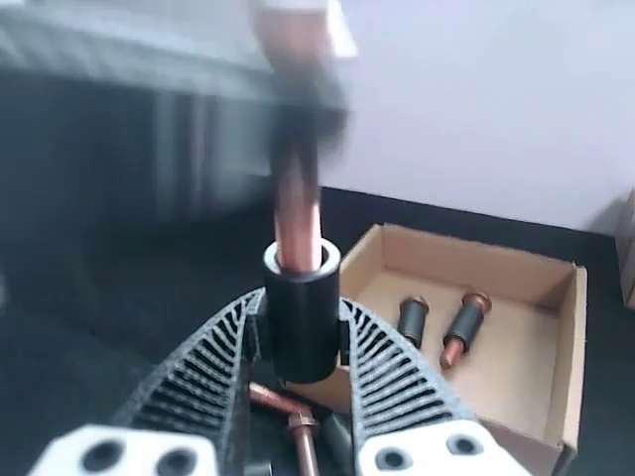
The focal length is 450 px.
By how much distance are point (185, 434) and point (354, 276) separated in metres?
0.268

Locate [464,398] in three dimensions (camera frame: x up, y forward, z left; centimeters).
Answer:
(-9.7, 26.2, -8.8)

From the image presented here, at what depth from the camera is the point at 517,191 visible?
43.4 cm

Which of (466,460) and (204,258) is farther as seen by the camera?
(204,258)

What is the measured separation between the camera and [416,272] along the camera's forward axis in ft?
1.199

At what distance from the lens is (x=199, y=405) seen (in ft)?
0.285

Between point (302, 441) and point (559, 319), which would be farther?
point (559, 319)

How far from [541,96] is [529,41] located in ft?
0.155

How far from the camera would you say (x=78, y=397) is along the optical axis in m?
0.279

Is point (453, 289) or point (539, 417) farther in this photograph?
point (453, 289)

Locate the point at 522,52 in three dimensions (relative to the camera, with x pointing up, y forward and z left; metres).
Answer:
(0.151, 0.381, -0.176)

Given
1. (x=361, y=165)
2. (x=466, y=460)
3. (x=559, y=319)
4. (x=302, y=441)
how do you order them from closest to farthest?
1. (x=466, y=460)
2. (x=302, y=441)
3. (x=559, y=319)
4. (x=361, y=165)

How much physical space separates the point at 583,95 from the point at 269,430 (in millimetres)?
355

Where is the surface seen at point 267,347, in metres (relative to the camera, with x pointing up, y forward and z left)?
(-0.031, 0.120, 0.012)

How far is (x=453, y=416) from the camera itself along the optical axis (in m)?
0.084

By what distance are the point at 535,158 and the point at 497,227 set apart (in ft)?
0.234

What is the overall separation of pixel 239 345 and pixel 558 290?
286 millimetres

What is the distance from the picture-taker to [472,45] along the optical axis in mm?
395

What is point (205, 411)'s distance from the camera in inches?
3.38

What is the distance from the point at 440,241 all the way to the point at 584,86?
179 millimetres

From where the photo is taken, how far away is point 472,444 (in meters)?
0.077

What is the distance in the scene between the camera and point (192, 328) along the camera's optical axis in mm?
328

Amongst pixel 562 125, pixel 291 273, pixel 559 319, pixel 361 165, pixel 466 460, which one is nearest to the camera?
pixel 466 460
